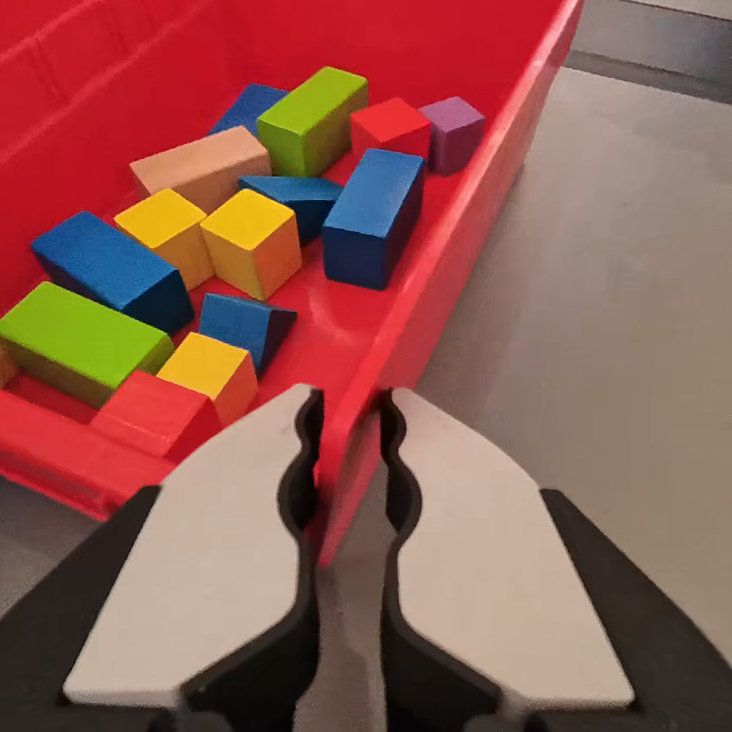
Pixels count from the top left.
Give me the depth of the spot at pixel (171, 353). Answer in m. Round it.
Roughly 0.21 m
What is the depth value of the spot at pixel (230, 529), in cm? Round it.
Roughly 8 cm
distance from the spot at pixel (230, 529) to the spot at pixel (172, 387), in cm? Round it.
Roughly 11 cm
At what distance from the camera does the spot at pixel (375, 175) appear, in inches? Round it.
Roughly 10 in
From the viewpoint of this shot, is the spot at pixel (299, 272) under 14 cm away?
No
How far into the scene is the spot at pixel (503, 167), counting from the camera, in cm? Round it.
Roughly 20 cm
